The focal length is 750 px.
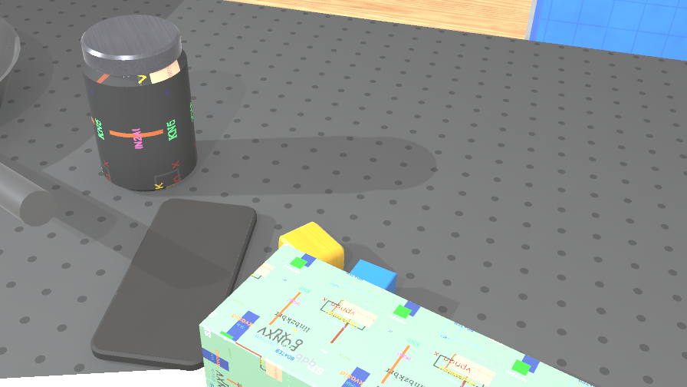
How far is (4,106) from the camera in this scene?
2.081ft

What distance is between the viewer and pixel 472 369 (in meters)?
0.317

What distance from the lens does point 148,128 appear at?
1.678 feet

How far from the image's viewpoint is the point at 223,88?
0.669m

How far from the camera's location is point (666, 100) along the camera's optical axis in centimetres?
68.0

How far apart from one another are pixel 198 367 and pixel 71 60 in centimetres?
39.7

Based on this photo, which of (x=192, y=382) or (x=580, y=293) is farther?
(x=580, y=293)

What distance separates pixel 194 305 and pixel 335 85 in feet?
0.966

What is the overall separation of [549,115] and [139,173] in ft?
1.146

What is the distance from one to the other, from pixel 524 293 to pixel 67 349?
28.1cm

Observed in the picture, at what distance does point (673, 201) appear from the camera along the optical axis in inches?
22.13

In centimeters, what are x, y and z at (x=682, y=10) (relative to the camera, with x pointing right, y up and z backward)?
(50.5, 27.2, -111.5)

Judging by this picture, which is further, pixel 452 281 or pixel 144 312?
pixel 452 281

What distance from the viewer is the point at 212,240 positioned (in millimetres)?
496

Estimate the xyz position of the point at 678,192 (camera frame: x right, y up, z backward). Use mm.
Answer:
(256, 1, -571)

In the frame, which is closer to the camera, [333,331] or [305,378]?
[305,378]

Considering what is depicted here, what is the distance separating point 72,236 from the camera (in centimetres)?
50.9
